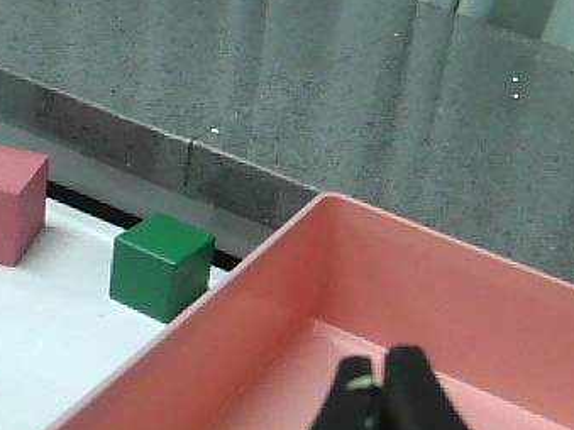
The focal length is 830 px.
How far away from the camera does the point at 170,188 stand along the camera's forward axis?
0.629 m

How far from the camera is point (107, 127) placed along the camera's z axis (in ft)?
2.064

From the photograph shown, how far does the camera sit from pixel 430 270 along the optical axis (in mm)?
542

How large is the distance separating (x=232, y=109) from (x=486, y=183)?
0.211 m

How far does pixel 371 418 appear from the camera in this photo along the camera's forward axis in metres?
0.093

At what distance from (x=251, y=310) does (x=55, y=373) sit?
0.127 metres

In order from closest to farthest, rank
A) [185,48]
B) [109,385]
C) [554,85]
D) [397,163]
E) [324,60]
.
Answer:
[109,385] < [397,163] < [185,48] < [324,60] < [554,85]

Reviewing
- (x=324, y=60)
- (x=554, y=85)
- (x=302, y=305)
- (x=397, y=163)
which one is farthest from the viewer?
(x=554, y=85)

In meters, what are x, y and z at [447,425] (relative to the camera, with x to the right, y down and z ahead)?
(0.017, 0.023, 0.090)

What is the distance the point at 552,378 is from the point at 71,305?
322mm

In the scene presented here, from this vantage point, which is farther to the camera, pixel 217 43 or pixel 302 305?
pixel 217 43

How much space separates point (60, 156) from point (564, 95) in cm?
54.1

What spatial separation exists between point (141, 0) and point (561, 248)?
19.96 inches

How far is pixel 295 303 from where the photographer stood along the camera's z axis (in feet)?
1.840

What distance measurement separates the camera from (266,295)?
0.508 meters

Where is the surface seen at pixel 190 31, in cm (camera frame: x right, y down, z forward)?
(-9.3, -17.8, 81.6)

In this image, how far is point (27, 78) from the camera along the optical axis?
64.4 centimetres

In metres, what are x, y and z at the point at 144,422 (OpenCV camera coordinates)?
(-0.067, 0.099, 0.414)

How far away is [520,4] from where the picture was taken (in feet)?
3.687

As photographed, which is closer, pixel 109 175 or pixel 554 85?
pixel 109 175

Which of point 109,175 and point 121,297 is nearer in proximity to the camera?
point 121,297

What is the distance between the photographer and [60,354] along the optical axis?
536 millimetres
